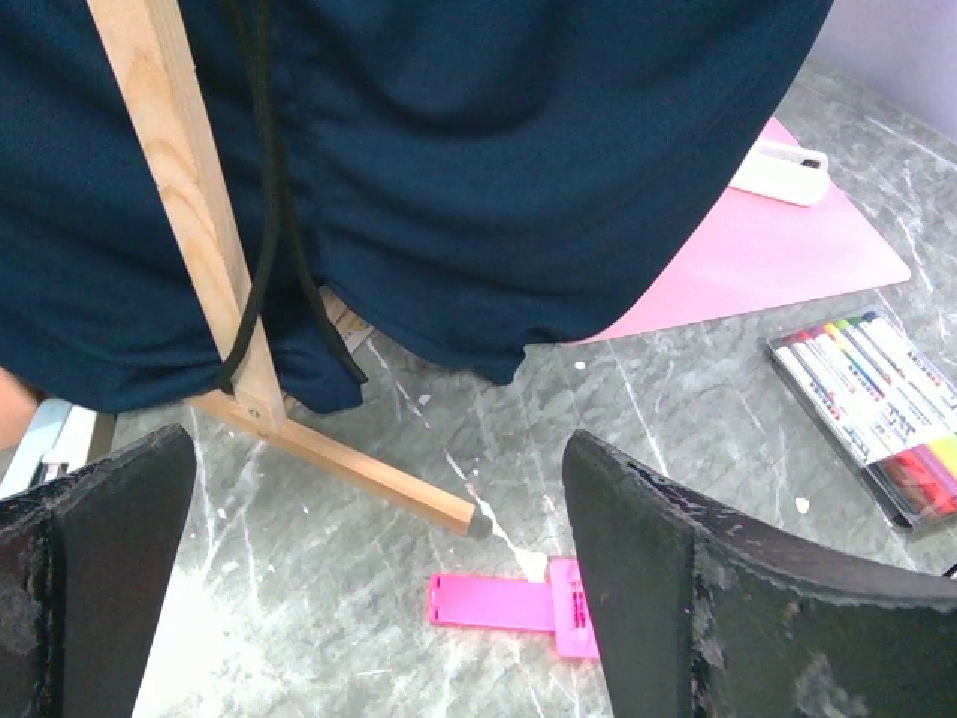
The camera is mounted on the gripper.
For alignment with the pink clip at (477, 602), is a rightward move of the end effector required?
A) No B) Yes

B)

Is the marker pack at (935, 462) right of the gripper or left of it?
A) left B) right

B)

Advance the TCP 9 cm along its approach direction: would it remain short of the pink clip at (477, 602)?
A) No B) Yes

A)

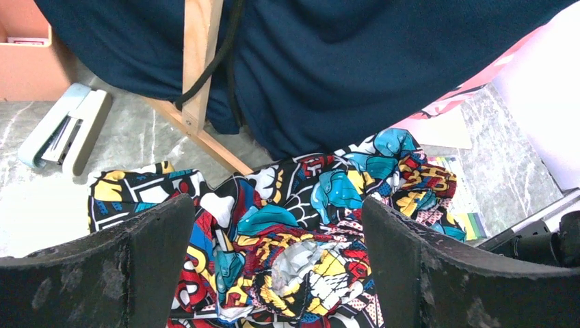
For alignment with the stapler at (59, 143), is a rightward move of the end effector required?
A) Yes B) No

B)

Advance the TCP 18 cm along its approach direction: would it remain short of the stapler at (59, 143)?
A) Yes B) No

B)

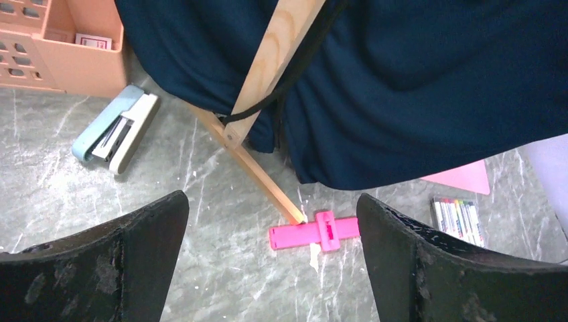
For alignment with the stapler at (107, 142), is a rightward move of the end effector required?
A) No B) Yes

A)

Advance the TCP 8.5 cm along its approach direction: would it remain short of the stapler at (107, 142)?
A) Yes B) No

A)

